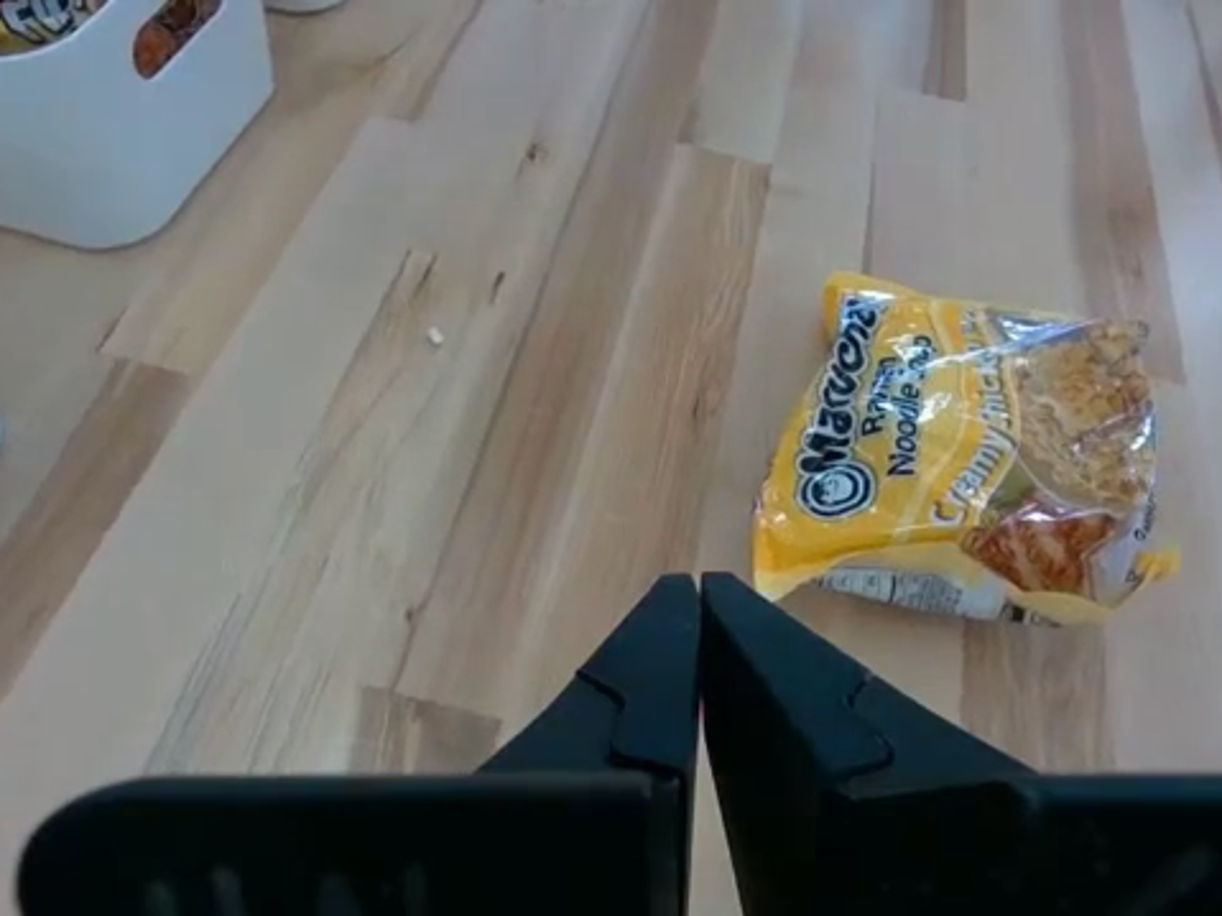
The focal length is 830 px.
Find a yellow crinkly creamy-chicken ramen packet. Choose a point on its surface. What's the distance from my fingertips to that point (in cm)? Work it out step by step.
Where the fingertips would meet: pixel (694, 611), depth ≈ 11.0 cm
Yellow crinkly creamy-chicken ramen packet: pixel (957, 501), depth ≈ 23.2 cm
Forward = object depth - fingertip depth = 23.2 - 11.0 = 12.2 cm
Right of the fingertips ≈ 8.6 cm
Down from the fingertips ≈ -0.9 cm
Total distance = √(forward² + right² + down²) = √(12.2² + 8.6² + (-0.9)²) = 15.0 cm
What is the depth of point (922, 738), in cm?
6.3
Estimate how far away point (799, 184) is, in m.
0.359
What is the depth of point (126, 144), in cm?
27.4
